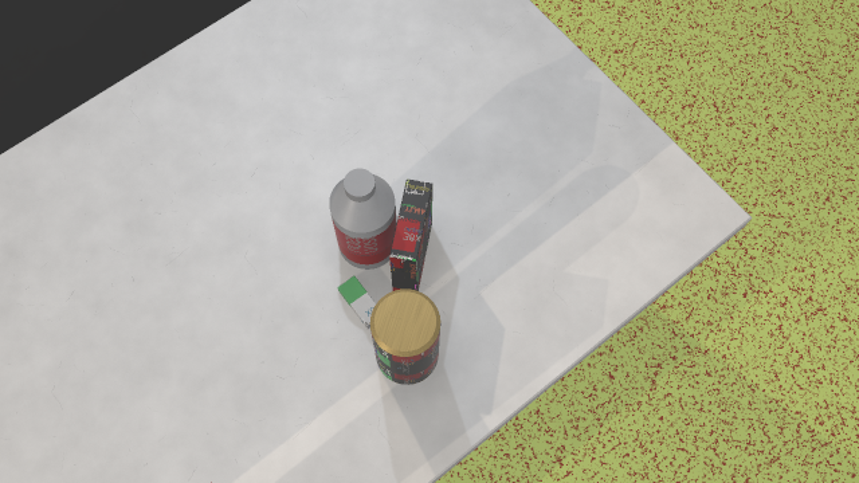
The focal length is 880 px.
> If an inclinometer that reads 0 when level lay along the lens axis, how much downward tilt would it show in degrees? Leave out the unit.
68
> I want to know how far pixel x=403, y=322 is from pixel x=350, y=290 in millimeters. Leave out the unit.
141
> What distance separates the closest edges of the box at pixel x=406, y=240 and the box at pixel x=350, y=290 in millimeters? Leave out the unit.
24
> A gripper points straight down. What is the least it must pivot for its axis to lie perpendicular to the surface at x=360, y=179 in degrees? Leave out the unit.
0
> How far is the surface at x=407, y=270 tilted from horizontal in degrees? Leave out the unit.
90
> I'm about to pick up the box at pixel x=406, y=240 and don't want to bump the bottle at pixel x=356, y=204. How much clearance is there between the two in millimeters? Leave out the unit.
6
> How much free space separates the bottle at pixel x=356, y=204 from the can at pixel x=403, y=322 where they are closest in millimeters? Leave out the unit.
71
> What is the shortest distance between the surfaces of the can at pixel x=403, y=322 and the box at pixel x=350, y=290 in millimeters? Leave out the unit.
15
